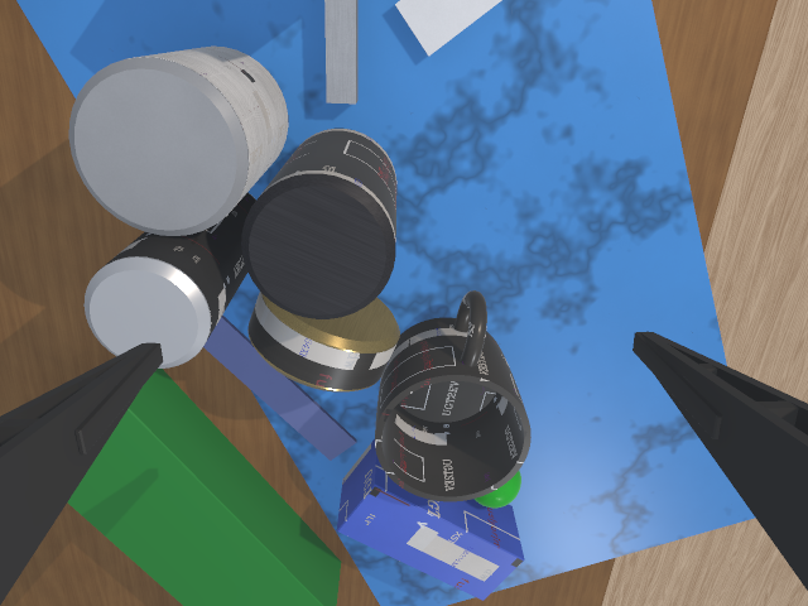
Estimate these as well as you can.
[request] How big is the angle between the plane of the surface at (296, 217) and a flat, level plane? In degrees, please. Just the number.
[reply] 0
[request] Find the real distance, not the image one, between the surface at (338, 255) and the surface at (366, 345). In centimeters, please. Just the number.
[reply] 8
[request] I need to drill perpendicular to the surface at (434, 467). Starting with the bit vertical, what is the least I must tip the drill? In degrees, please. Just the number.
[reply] 89
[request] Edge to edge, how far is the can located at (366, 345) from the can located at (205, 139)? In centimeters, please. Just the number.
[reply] 5
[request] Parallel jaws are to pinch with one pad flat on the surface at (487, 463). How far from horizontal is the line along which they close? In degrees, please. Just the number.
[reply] 1
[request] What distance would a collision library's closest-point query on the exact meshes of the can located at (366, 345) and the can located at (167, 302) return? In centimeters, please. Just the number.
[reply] 1
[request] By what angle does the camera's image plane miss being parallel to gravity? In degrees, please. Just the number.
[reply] 65
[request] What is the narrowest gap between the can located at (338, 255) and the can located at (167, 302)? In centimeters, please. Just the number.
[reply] 2
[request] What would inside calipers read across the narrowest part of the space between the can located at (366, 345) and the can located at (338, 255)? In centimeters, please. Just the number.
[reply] 2
